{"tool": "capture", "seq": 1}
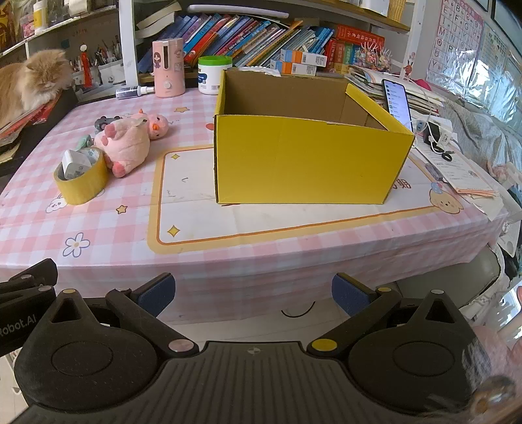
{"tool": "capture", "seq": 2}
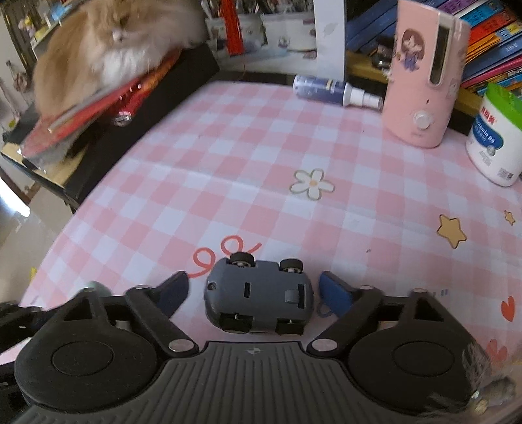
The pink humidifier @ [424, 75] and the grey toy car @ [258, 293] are 0.243 m apart.
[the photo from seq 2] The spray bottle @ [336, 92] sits 0.268 m from the camera.
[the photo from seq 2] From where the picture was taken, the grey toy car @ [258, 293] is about 0.110 m away.
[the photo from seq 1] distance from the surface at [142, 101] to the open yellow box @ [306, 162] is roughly 0.523 m
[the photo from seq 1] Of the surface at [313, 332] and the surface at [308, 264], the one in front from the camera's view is the surface at [308, 264].
